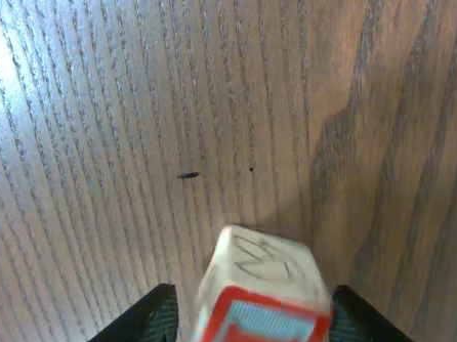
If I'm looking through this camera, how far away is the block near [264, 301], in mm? approximately 87 millimetres
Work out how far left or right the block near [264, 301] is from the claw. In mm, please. right by 5 millimetres
